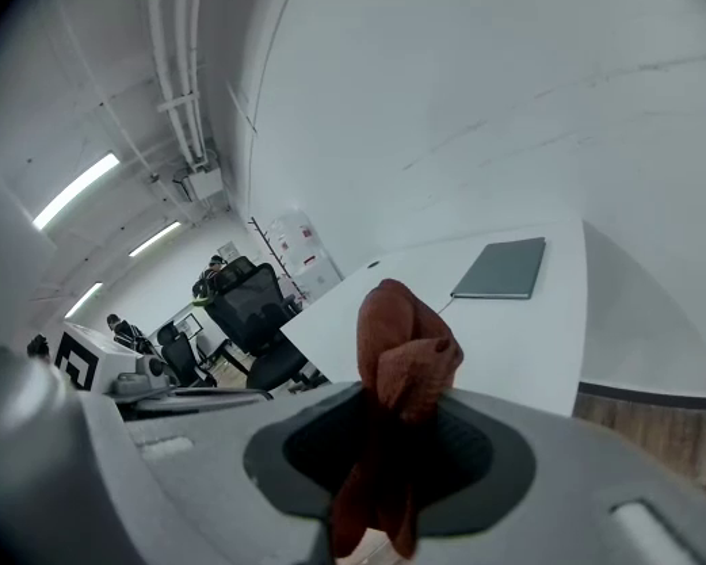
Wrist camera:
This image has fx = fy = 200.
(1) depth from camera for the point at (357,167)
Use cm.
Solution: 88.8 cm
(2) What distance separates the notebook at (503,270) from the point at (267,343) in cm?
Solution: 164.7 cm
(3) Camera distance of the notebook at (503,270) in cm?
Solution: 33.9 cm
